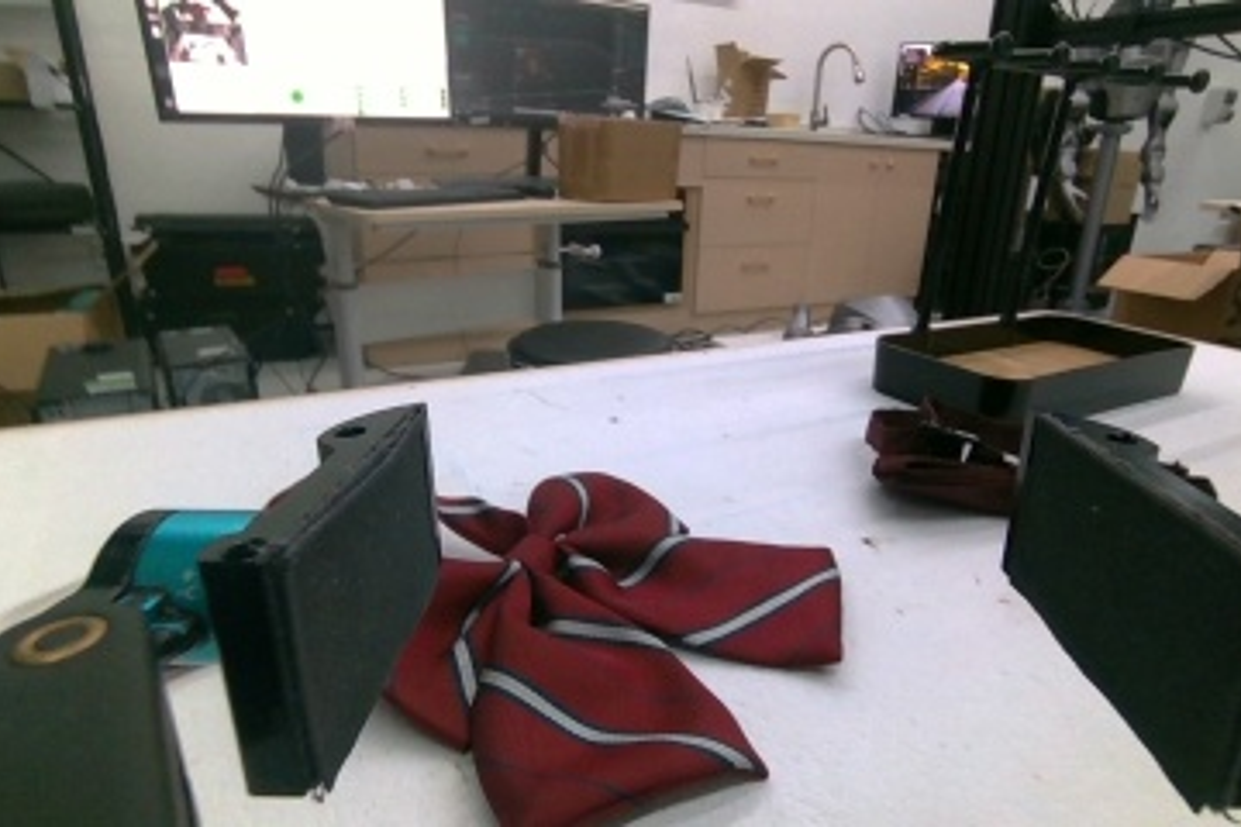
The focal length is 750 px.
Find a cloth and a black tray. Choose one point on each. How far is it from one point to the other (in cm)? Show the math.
Cloth: at (542, 680), depth ~ 18.1 cm
Black tray: at (1118, 370), depth ~ 42.3 cm
Offset across the image ~ 30.6 cm
Depth offset = 42.3 - 18.1 = 24.2 cm
Straight-line distance = sqrt(offset across the image**2 + depth offset**2) = sqrt(30.6**2 + 24.2**2) = 39.0 cm
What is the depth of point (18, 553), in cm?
24.7
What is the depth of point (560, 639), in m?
0.198
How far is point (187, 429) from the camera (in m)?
0.353
